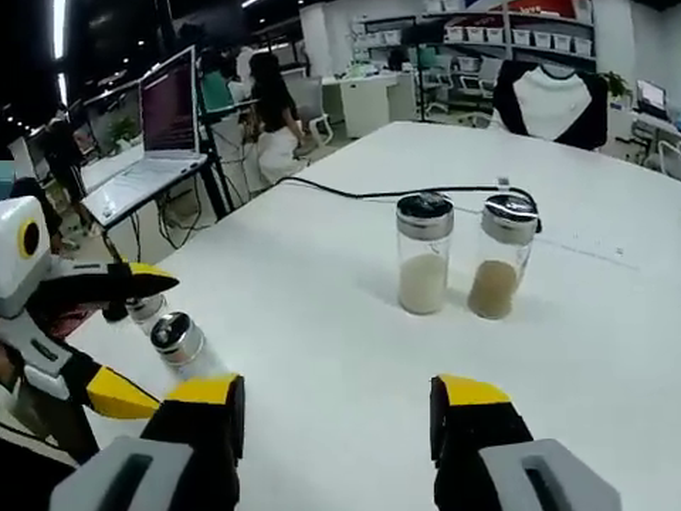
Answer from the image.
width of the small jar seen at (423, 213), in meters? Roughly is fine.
about 0.05 meters

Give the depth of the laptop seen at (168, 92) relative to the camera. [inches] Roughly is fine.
about 21 inches

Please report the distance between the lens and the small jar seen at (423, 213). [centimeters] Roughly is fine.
about 25 centimeters

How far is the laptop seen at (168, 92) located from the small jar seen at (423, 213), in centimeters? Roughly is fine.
about 63 centimeters

